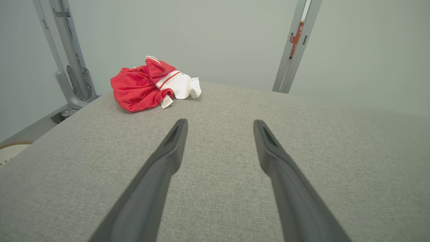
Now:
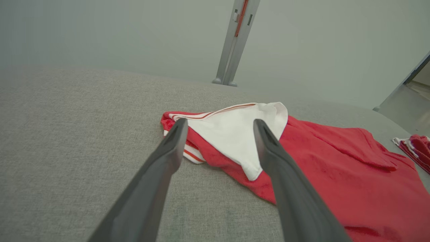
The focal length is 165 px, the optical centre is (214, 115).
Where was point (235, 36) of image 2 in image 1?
[290, 58]
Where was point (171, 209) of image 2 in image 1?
[254, 155]
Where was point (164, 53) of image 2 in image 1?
[229, 72]
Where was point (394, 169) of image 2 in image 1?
out of view
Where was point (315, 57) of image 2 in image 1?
[375, 71]
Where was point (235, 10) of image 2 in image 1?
[291, 34]
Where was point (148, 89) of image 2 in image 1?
[227, 92]
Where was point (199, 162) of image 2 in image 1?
hidden
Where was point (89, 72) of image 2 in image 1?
hidden
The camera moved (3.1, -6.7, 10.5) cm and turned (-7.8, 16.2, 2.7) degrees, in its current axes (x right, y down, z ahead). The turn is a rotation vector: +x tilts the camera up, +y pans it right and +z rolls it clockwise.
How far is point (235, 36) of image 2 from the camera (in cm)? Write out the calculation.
In image 1: (290, 58)
Lens distortion: small
With the camera's turn undone = (290, 58) rotated by (7.8, -16.2, -2.7) degrees = (238, 35)
Shift in x = 238 - 235 = 3 px, too small to triangulate
Estimated depth: about 60.5 cm
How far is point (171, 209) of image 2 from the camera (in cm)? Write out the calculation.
In image 1: (254, 155)
Lens distortion: small
With the camera's turn undone = (254, 155) rotated by (7.8, -16.2, -2.7) degrees = (207, 130)
Shift in y = 130 - 209 = -79 px
Pixels from centre = 130 - 115 = 15 px
Depth = (focal length * move down - pixels from centre * move ahead) / shift = (165 * (-6.7) - 15 * 10.5) / (-79) = (-1105.5 - 157.5) / (-79) = -1263 / (-79) = 16.0 cm
